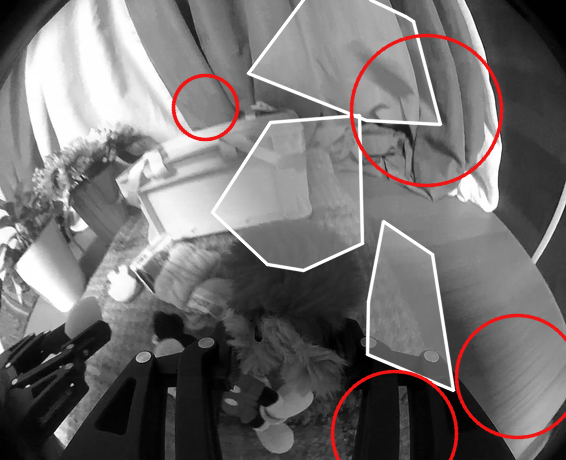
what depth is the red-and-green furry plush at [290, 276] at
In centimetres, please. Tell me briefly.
I'd estimate 8.4 cm.
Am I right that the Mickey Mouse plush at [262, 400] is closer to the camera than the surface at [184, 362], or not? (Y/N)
N.
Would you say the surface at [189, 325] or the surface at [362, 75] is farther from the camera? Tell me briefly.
The more distant is the surface at [362, 75].
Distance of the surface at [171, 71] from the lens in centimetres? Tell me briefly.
Close to 29.5 cm.
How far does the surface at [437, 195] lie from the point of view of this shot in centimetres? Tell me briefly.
Looks like 33.3 cm.
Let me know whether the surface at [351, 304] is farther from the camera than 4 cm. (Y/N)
Y.
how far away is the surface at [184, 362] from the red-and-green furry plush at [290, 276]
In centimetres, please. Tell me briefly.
I'd say 5.1 cm.
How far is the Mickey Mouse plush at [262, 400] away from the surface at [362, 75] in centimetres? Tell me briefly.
I'd say 50.9 cm.
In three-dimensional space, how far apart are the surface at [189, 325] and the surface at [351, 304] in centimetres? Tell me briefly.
The distance is about 16.9 cm.
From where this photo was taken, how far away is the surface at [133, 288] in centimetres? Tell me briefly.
Looks like 24.8 cm.
